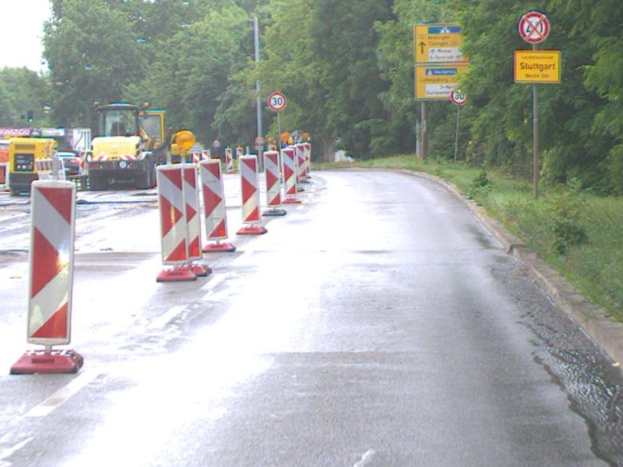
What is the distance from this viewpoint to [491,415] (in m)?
16.0

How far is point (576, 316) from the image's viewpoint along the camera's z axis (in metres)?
24.2

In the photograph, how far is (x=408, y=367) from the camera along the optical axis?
62.0ft

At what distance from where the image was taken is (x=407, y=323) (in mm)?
23265

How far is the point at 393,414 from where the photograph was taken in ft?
51.8

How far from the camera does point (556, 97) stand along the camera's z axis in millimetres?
66390

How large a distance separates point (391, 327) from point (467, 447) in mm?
8878

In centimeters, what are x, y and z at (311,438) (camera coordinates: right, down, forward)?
(0, 105, 1461)

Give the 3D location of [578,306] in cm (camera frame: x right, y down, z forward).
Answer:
(241, 65, 2554)

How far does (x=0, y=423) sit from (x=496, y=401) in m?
3.04

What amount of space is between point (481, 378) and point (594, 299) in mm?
6053

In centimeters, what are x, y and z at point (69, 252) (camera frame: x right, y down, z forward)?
(-162, 13, 1905)

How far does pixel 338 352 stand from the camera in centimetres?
2009

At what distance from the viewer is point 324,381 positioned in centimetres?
1786

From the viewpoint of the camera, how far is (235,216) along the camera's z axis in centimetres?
3857
